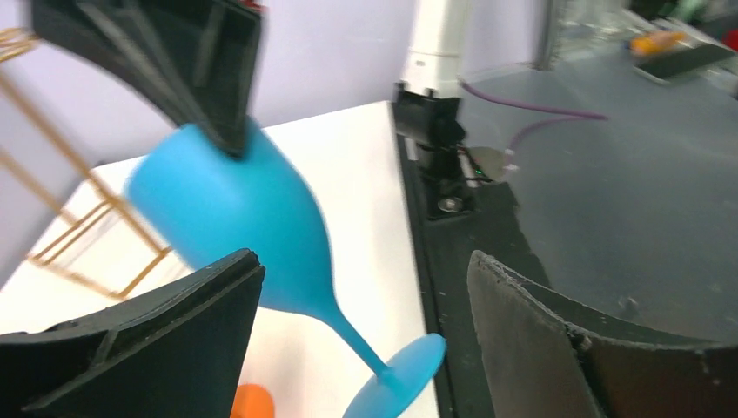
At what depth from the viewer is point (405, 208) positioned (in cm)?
56.2

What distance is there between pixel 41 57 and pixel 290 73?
1.582ft

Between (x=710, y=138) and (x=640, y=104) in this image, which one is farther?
(x=640, y=104)

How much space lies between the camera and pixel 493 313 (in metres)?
0.114

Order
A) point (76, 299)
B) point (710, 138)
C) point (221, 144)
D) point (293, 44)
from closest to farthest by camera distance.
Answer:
1. point (221, 144)
2. point (710, 138)
3. point (76, 299)
4. point (293, 44)

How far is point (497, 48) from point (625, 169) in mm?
369

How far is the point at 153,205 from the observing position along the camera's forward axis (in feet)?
0.584

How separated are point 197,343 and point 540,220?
1.560 ft

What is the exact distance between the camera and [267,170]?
0.185 meters

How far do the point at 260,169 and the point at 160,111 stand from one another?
0.193 ft

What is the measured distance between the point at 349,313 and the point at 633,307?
0.310 m

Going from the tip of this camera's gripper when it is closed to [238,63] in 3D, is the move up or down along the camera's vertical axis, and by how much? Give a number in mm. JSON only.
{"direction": "up", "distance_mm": 94}

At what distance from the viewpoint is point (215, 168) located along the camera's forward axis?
6.80 inches

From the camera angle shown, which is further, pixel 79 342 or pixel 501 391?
pixel 501 391

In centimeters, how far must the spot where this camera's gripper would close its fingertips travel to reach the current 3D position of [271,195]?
6.0

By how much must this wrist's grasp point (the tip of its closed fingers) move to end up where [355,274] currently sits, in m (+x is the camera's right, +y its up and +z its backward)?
(-0.020, -0.065, -0.350)

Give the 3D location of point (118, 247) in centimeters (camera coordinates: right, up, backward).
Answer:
(-44.0, -5.9, -64.5)

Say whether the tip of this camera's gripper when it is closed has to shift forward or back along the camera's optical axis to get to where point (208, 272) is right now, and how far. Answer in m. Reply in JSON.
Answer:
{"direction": "back", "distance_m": 0.035}

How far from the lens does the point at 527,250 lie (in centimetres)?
46.5

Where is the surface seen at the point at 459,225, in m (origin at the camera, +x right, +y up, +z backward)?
(0.116, -0.017, -0.514)

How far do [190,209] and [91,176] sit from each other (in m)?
0.366

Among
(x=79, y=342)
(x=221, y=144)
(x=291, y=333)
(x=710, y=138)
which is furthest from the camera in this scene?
(x=710, y=138)

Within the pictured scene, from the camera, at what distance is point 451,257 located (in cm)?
48.3

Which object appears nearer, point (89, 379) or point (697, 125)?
point (89, 379)

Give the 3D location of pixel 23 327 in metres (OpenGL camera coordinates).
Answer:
(-0.527, -0.172, -0.561)

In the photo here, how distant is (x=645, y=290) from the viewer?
40.1 cm

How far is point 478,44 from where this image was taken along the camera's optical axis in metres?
0.747
